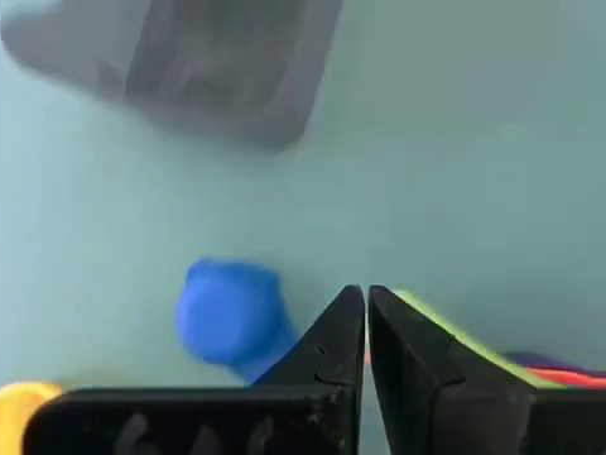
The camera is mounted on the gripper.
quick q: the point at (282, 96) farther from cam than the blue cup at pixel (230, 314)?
Yes.

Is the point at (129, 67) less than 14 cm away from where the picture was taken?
No.

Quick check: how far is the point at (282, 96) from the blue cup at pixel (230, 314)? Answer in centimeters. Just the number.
13.6

